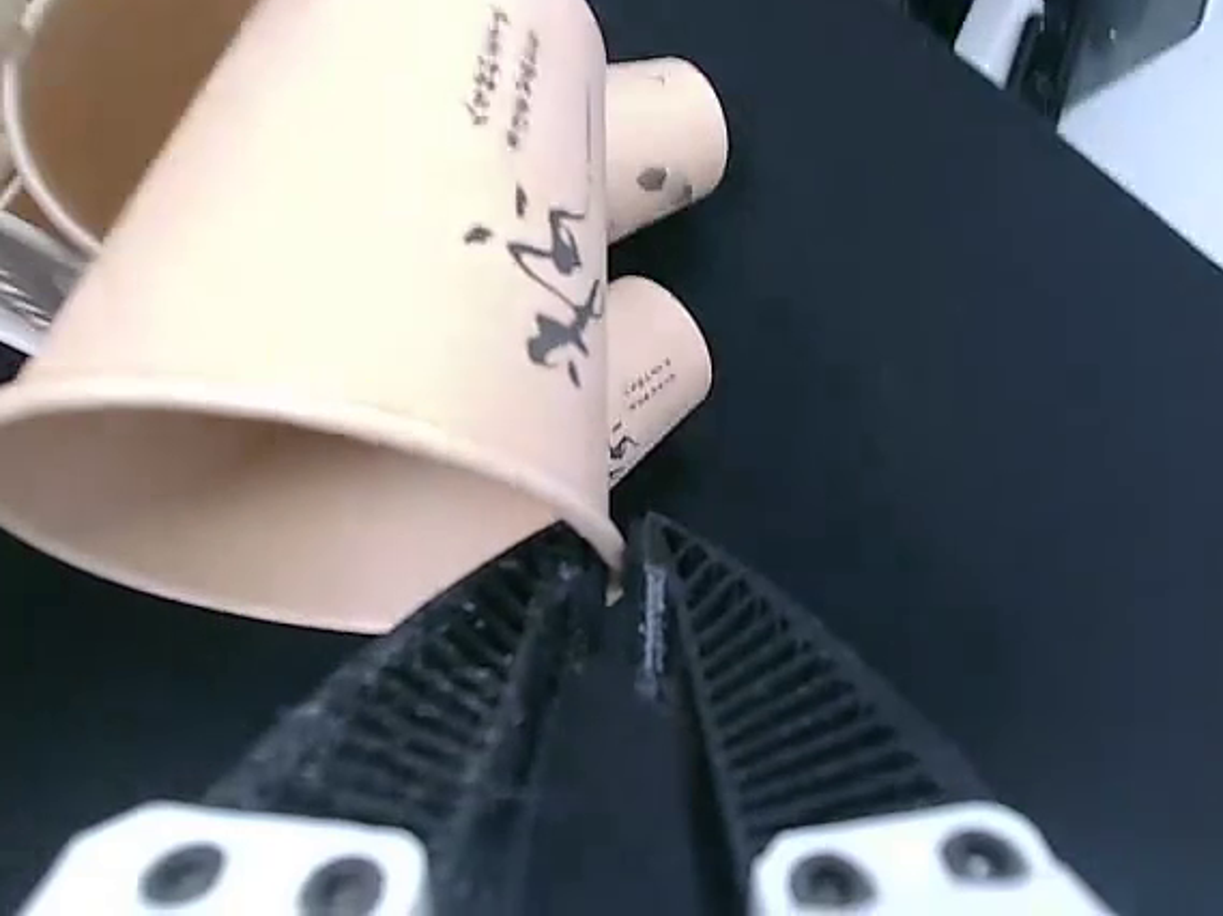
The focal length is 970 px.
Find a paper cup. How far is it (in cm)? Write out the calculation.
Position in the image: (667, 121)
Edges: (664, 58), (669, 211)
Apparent span = sqrt((669 - 664)^2 + (211 - 58)^2) = 153 px
Real span ≈ 5.5 cm
Depth = focal length * real span / apparent span = 970 * 5.5 / 153 = 34.9 cm
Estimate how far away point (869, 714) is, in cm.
9.5
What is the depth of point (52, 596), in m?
0.289
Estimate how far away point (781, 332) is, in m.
0.411
